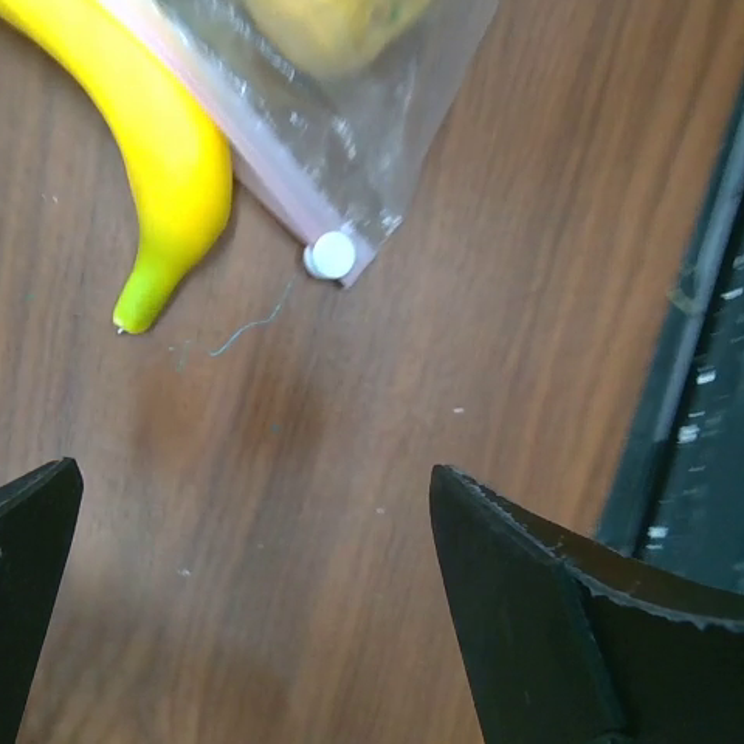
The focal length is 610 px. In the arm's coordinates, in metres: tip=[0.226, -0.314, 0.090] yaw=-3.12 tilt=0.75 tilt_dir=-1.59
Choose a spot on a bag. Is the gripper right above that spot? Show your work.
Bag: at (329, 93)
Where the gripper would land: (252, 424)
Gap right in the image ~ 0.025 m
Gap up in the image ~ 0.114 m
Image right, in the arm's axes = (cos(yaw), sin(yaw)) = (cos(-3.12), sin(-3.12)) = (-1.000, -0.022)
Image up, in the arm's axes = (-sin(yaw), cos(yaw)) = (0.022, -1.000)
Move = gap right * image right + gap up * image up = 0.025 * (-1.000, -0.022) + 0.114 * (0.022, -1.000) = (-0.022, -0.115) m
Target = tip + move = (0.226, -0.314) + (-0.022, -0.115) = (0.204, -0.429) m
Distance to move = sqrt((-0.022)**2 + (-0.115)**2) = 0.117 m
Lined up (within 0.02 m)? 0.117 >= 0.02, so no
